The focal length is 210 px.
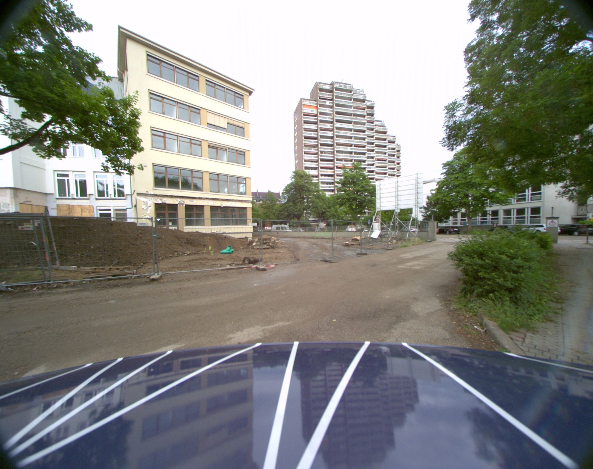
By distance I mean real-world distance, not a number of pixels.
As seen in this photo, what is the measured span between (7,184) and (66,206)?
4651mm

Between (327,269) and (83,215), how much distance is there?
31678 mm

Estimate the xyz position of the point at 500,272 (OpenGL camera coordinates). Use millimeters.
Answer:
(3147, -582, -3248)

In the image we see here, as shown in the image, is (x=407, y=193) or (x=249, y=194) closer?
(x=407, y=193)

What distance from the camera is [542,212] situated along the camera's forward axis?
33.2 meters

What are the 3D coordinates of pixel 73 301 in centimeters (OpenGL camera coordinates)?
(-555, -165, -522)

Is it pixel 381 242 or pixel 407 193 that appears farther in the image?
pixel 407 193

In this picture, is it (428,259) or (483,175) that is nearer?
(483,175)

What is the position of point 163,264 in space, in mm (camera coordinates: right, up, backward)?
(-6512, -1470, -10257)

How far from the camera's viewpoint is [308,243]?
20548 millimetres

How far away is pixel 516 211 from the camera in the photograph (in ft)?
120

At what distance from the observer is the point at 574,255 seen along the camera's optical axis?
853 cm

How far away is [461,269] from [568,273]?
4498mm

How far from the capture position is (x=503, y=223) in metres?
38.1

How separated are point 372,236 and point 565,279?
17.6 metres

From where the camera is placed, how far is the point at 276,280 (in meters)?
7.07

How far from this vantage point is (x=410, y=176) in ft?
72.1

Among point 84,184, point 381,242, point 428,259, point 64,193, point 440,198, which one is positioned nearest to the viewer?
point 428,259

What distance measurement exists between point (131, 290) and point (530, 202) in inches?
2053

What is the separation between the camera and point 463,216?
158ft

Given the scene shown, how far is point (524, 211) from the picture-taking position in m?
39.6

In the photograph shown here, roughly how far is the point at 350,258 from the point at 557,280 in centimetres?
689

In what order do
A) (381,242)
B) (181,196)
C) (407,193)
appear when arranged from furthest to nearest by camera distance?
(181,196) > (407,193) > (381,242)
